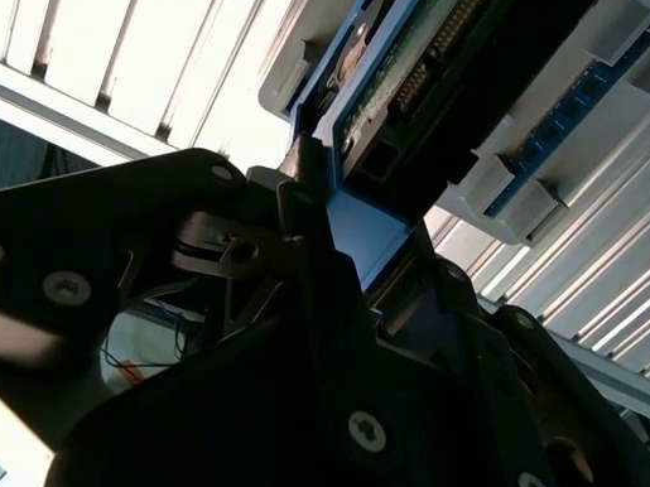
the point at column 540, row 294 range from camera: 38 cm
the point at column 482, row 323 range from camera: 10 cm
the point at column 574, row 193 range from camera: 33 cm
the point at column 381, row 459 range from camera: 6 cm
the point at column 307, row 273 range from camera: 9 cm
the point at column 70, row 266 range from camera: 7 cm
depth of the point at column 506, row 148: 31 cm
